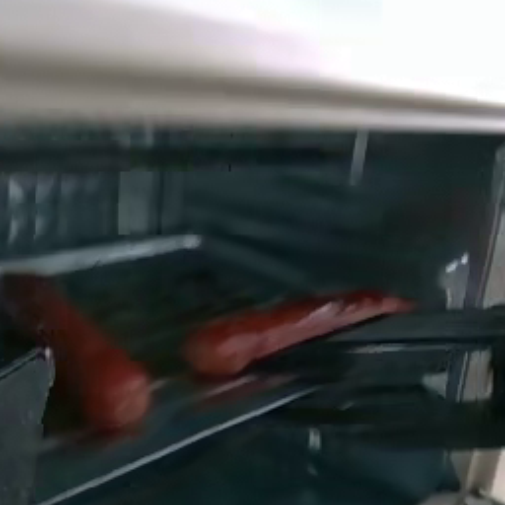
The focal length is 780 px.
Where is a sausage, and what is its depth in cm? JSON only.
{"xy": [227, 344], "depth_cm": 25.2}
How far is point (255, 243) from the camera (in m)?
0.441
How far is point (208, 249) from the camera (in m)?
0.452
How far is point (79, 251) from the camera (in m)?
0.420
